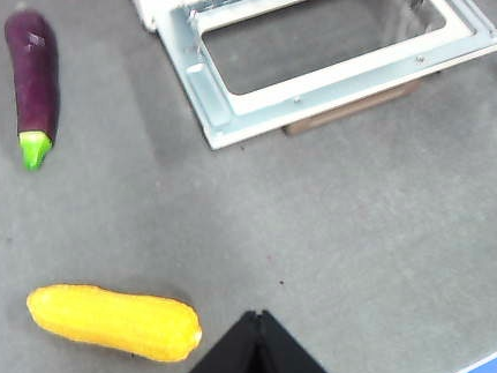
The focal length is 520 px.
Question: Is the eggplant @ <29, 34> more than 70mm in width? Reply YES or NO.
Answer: NO

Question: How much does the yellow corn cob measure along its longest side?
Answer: 133mm

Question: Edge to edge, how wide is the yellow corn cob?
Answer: 38mm

